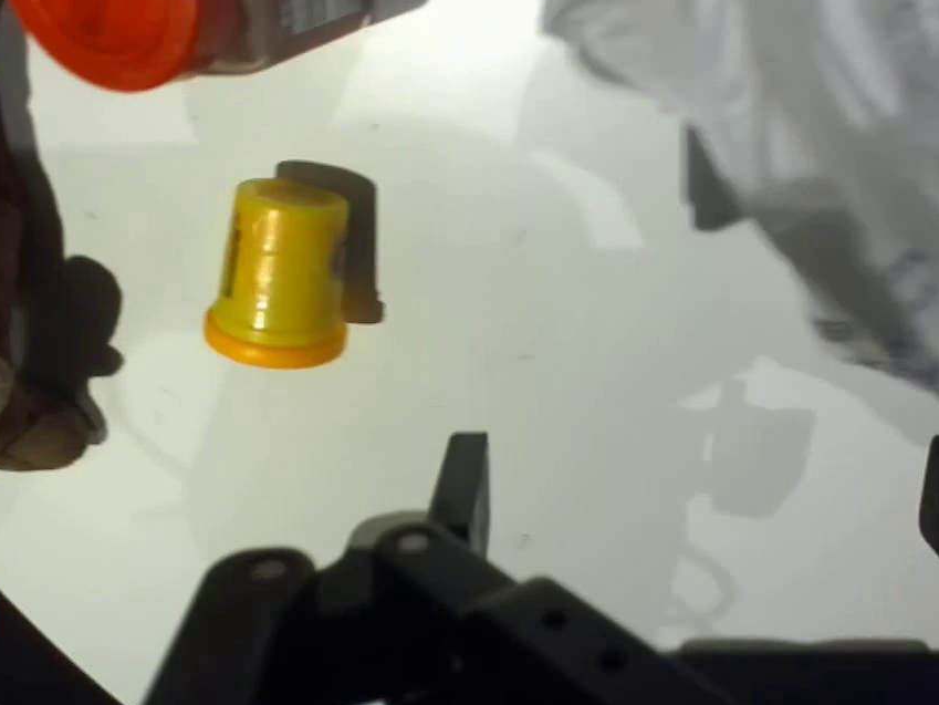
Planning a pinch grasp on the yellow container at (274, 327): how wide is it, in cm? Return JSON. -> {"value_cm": 3.9}
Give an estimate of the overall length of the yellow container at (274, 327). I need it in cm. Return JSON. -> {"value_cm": 6.3}
